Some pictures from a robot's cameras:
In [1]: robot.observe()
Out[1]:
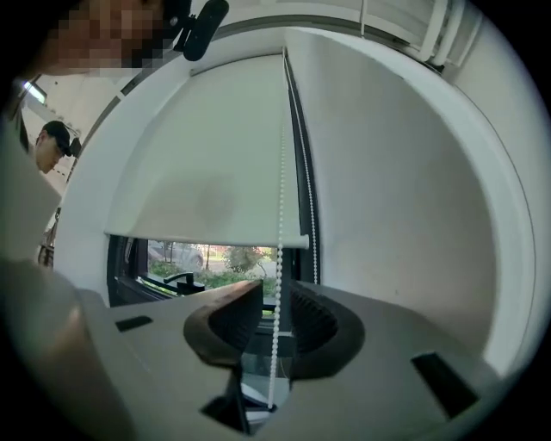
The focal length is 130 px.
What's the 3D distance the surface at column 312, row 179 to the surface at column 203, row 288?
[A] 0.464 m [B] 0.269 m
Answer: A
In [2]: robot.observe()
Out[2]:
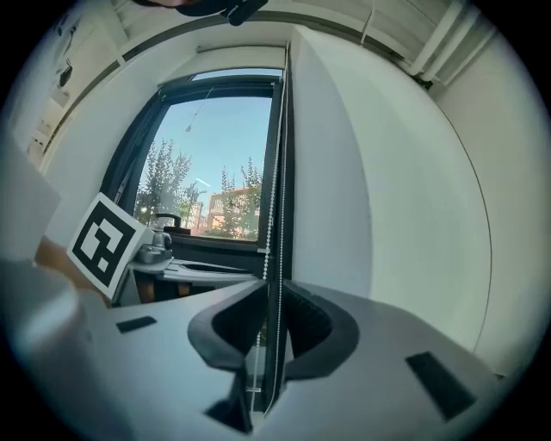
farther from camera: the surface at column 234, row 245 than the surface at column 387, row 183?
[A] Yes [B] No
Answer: A
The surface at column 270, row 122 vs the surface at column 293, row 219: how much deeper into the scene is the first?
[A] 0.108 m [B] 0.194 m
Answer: A
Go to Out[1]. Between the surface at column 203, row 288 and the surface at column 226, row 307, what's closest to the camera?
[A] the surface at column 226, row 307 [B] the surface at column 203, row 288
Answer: A
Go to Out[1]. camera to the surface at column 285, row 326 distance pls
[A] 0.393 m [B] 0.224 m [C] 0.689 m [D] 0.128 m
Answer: B
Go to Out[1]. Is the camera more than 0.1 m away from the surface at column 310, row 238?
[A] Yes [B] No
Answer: A
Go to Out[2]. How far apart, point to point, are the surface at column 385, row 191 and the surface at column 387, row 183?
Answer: 0.007 m
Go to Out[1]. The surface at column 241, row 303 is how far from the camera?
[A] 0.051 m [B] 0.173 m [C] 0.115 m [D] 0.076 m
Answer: D
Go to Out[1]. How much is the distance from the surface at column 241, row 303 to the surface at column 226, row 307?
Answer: 0.017 m
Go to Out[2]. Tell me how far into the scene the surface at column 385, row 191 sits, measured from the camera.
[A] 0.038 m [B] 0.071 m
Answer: B
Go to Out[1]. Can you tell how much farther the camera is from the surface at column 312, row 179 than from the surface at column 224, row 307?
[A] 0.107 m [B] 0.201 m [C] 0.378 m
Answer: B
